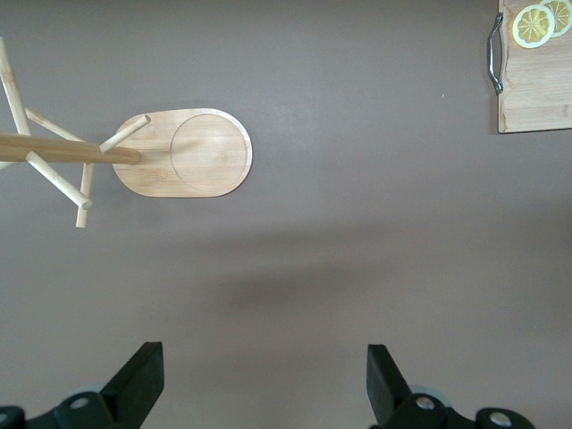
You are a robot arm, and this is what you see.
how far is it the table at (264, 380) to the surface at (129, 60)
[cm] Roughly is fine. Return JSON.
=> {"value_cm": 56}
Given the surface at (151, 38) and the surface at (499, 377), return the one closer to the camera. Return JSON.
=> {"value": "surface at (151, 38)"}
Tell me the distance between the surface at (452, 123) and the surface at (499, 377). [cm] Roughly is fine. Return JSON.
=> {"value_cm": 46}
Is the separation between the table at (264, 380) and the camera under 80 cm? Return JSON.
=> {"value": true}
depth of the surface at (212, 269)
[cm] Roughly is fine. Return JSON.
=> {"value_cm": 57}
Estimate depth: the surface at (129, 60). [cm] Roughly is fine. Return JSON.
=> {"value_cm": 52}
